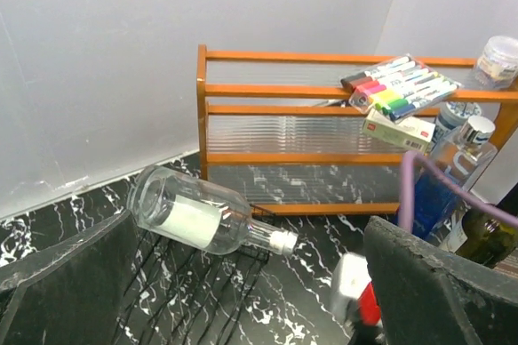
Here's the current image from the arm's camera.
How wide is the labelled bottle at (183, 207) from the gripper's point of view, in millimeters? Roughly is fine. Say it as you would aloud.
ninety-one millimetres

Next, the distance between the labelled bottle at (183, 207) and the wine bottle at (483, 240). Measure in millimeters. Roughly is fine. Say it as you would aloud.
four hundred seven millimetres

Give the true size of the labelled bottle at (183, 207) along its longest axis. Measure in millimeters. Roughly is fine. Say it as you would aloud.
two hundred thirty-three millimetres

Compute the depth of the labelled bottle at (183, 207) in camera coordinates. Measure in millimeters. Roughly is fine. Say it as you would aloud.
five hundred twenty-nine millimetres

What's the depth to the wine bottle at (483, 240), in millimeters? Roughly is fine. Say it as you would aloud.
five hundred eleven millimetres

